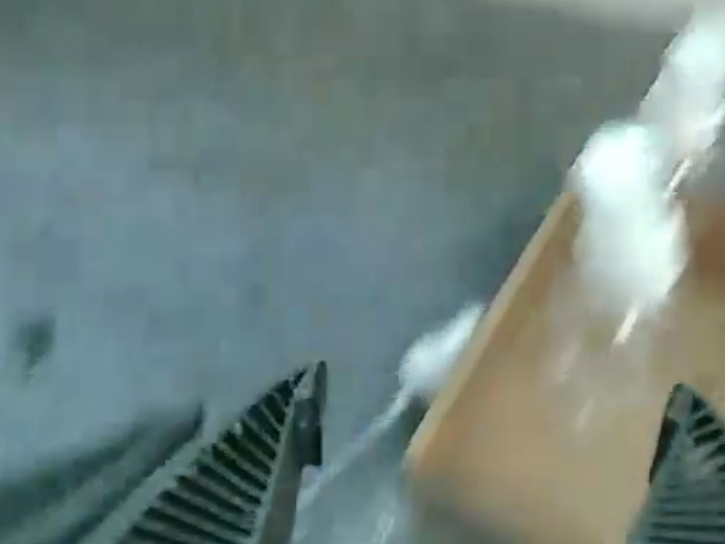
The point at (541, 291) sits 27.9 cm from the camera.
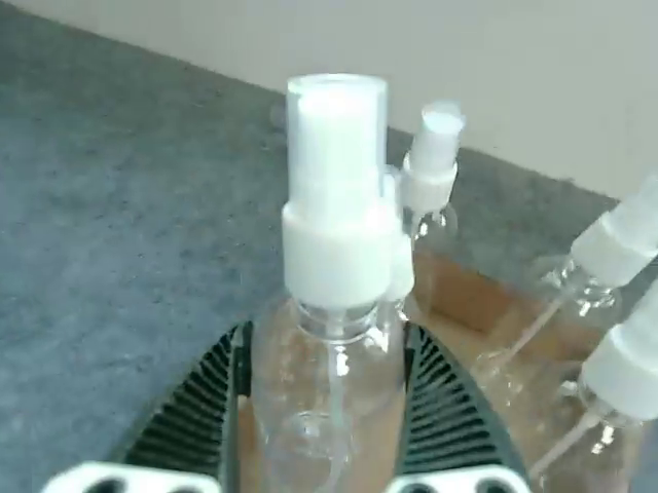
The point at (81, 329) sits 25.7 cm from the camera.
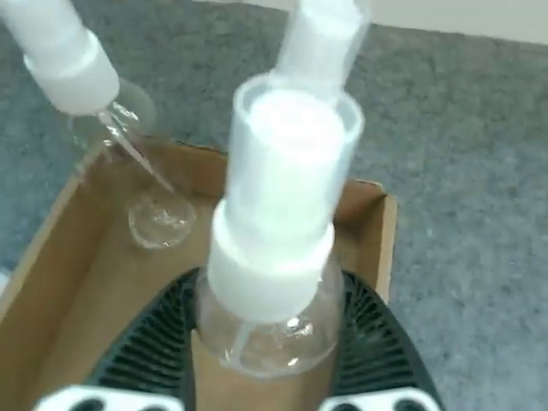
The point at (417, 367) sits 8.4 cm from the camera.
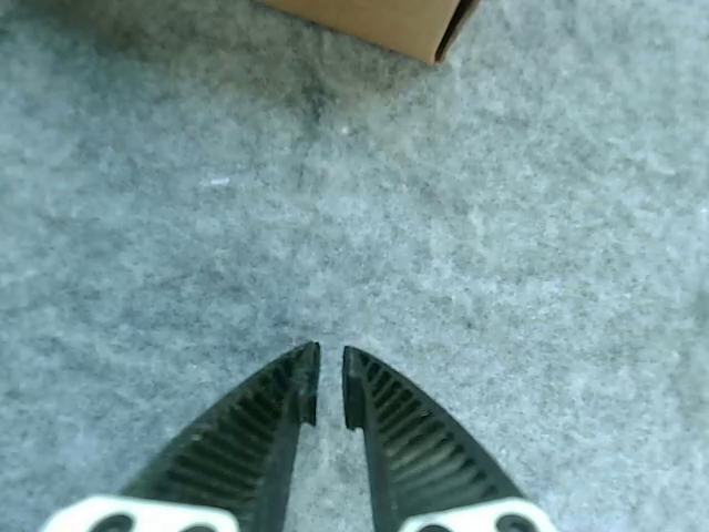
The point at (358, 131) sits 14.1 cm from the camera.
